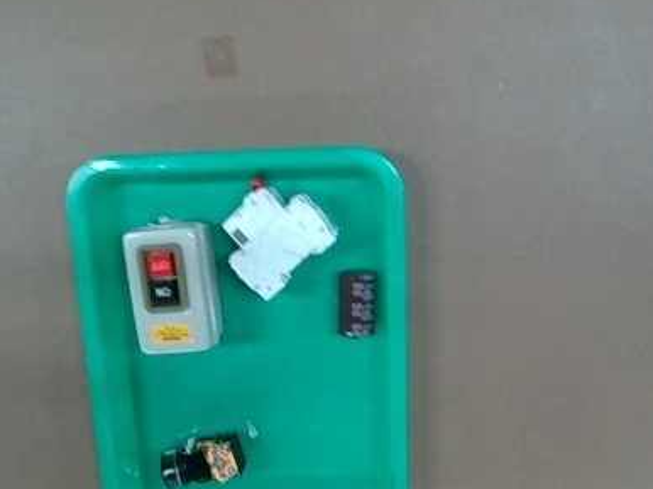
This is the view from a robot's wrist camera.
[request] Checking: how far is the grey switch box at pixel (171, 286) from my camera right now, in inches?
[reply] The depth is 19 inches.
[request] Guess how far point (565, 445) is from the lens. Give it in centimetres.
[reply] It's about 54 centimetres away.
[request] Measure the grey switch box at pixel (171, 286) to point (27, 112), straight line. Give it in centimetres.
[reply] That's roughly 19 centimetres.
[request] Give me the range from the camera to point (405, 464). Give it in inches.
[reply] Close to 21 inches.
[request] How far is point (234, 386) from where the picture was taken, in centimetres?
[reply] The camera is 55 centimetres from point (234, 386).
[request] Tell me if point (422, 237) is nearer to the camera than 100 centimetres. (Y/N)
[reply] Y.
